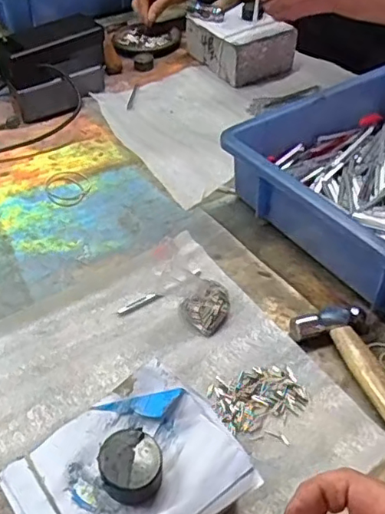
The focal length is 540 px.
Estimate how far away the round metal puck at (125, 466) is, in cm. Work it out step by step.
Endpoints: (129, 427), (129, 505)
Real span ≈ 4.8 cm
Apparent span = 505 - 427 = 78 px
Distance from the camera = focal length · real span / apparent span = 540 · 4.8 / 78 = 33.2 cm
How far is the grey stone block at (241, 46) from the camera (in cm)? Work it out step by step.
Endpoints: (186, 45), (296, 45)
Real span ≈ 16.7 cm
Apparent span = 296 - 186 = 110 px
Distance from the camera = focal length · real span / apparent span = 540 · 16.7 / 110 = 82.0 cm
